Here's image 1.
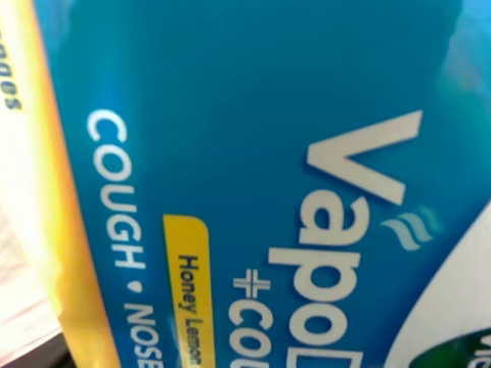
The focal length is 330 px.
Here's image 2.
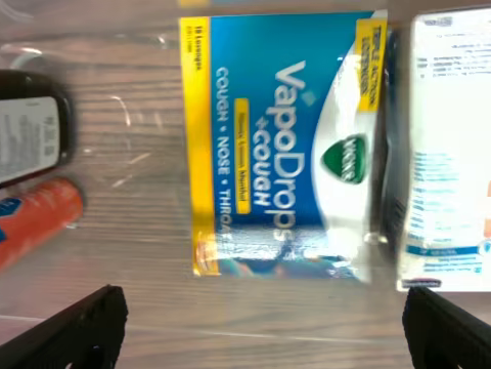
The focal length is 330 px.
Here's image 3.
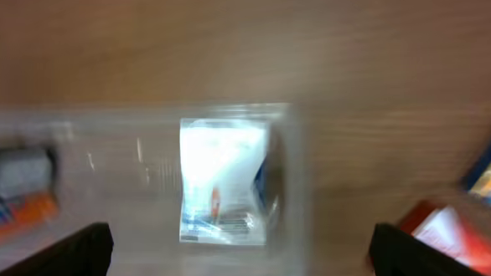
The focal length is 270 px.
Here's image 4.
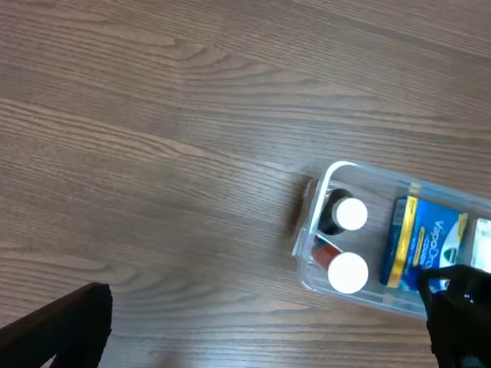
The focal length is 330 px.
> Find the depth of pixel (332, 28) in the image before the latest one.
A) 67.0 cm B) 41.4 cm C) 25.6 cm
C) 25.6 cm
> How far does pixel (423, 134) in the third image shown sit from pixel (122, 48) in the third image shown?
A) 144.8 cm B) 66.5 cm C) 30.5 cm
C) 30.5 cm
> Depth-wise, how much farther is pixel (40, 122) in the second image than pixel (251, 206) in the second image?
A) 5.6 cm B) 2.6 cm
B) 2.6 cm
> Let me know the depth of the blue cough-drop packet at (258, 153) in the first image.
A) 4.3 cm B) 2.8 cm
A) 4.3 cm
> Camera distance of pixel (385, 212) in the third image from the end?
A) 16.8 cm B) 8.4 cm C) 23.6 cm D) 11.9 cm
A) 16.8 cm
